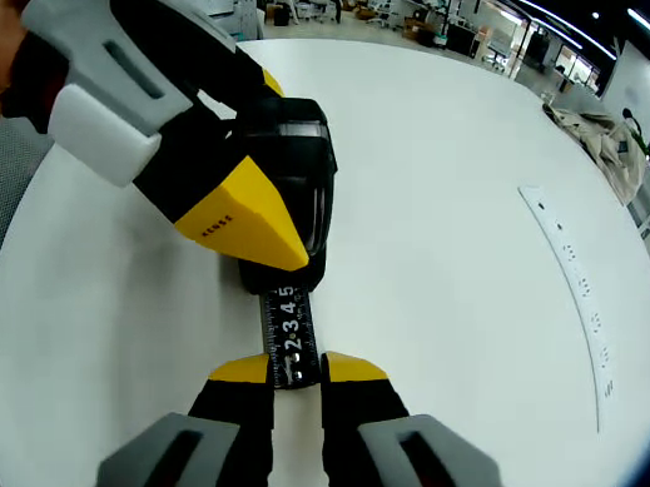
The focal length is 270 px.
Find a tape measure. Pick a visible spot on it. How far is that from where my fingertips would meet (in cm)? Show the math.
Where the fingertips would meet: at (308, 350), depth ≈ 12.5 cm
Tape measure: at (288, 332), depth ≈ 11.4 cm
Ahead = object depth − fingertip depth = 11.4 − 12.5 = -1.1 cm
Right of the fingertips ≈ -0.9 cm
Down from the fingertips ≈ -1.5 cm
Total distance = √(ahead² + right² + down²) = √((-1.1)² + (-0.9)² + (-1.5)²) = 2.1 cm
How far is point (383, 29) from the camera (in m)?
3.396
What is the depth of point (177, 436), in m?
0.047
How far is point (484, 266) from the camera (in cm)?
16.1
